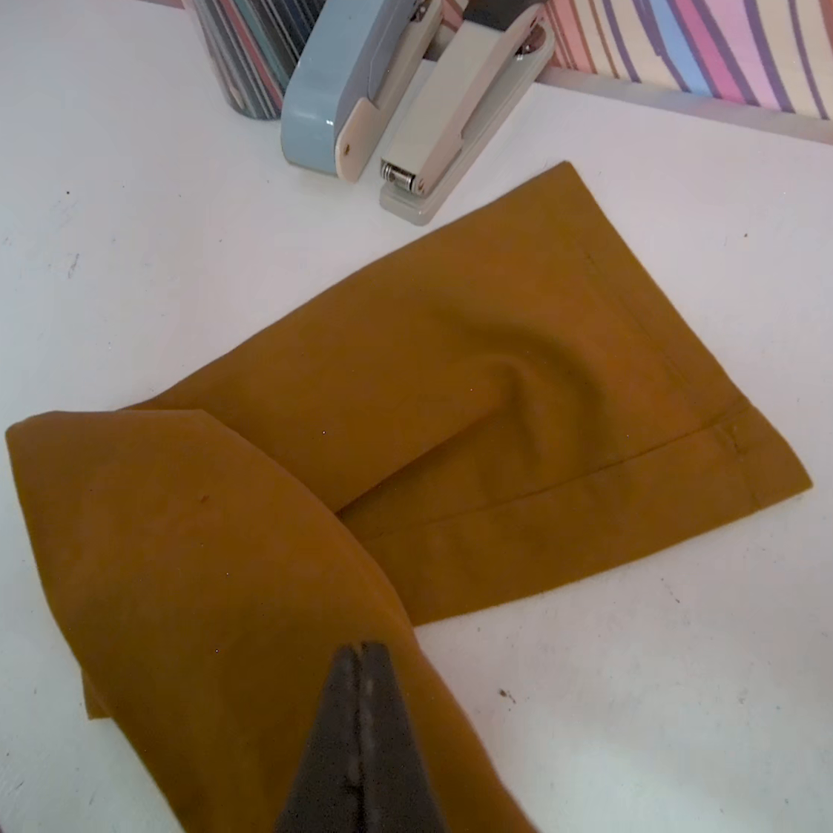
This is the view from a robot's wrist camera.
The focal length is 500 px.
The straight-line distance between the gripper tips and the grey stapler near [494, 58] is 11.1 inches.
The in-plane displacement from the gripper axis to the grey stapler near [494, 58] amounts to 2.5 inches right and 4.6 inches up.
